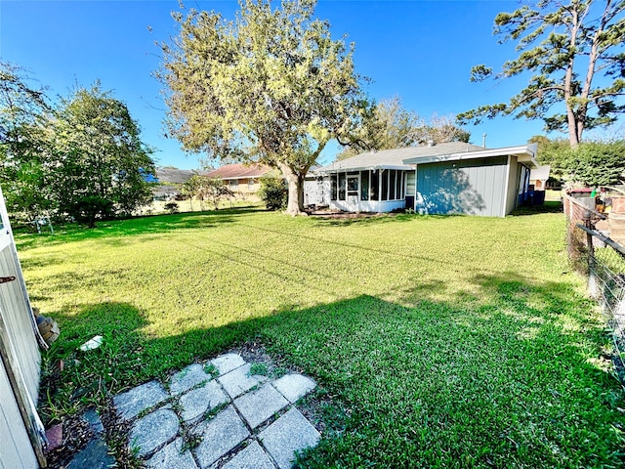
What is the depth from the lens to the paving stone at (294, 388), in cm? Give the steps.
Edge pixels: (286, 398), (313, 380)
Physical size across the view: about 26.6 cm
Size in pixels = sqrt((313 - 286)^2 + (398 - 380)^2) = 32 px
Focal length: about 260 px
Distance = focal length * physical size / size in pixels = 260 * 26.6 / 32 = 216.1 cm
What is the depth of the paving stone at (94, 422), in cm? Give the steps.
Edge pixels: (86, 410), (101, 434)
Physical size across the view: about 19.4 cm
Size in pixels = sqrt((101 - 86)^2 + (434 - 410)^2) = 28 px
Distance = focal length * physical size / size in pixels = 260 * 19.4 / 28 = 180.1 cm
